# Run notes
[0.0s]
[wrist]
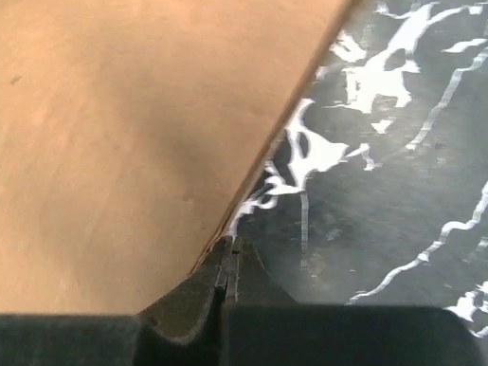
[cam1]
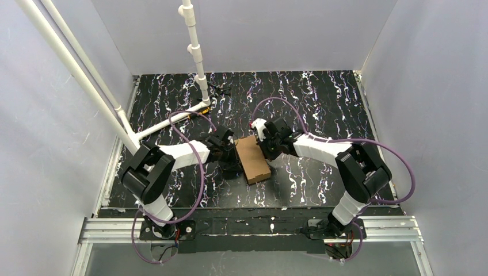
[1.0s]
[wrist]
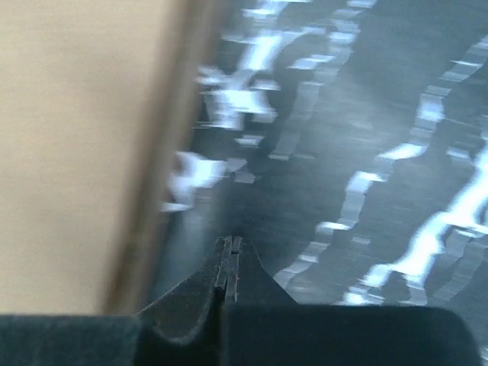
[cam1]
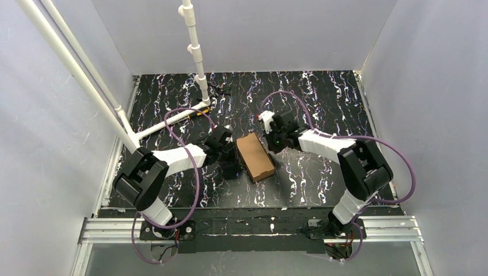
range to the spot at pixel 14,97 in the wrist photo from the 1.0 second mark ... 11 cm
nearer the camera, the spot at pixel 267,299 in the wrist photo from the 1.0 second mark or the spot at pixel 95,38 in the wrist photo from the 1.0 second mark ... the spot at pixel 267,299 in the wrist photo from the 1.0 second mark
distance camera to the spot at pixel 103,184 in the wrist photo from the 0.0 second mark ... 11 cm
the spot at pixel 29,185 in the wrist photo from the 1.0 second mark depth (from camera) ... 12 cm
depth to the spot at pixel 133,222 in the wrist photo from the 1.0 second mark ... 12 cm
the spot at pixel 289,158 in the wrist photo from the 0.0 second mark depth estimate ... 16 cm
